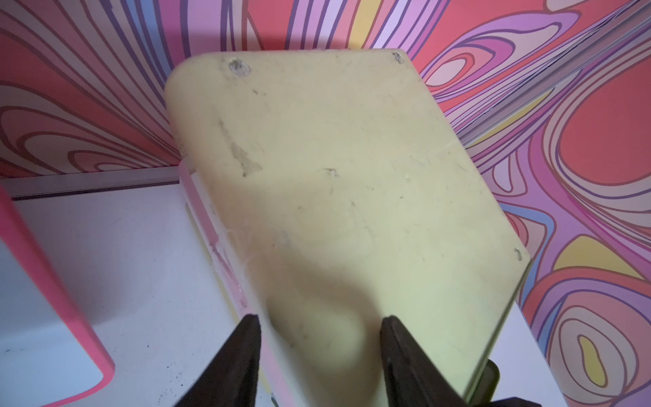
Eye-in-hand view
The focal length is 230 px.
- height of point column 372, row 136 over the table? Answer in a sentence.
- Relative to the table, the height of point column 372, row 136 is 22.6 cm.
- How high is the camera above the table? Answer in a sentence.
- The lens's height over the table is 31.5 cm.
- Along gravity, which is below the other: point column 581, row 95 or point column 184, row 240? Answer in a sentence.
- The one that's lower is point column 184, row 240.
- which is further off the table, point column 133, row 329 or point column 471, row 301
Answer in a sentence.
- The one that's higher is point column 471, row 301.
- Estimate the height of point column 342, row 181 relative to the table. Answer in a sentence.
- Measured up from the table, point column 342, row 181 is at 22.4 cm.
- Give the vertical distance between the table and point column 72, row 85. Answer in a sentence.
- Measured up from the table, point column 72, row 85 is at 10.4 cm.
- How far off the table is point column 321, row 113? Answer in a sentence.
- Measured up from the table, point column 321, row 113 is at 22.6 cm.
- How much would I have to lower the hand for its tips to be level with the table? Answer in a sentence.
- The fingertips are 21.7 cm off the table.
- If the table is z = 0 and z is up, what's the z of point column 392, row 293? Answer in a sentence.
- Point column 392, row 293 is 22.4 cm above the table.
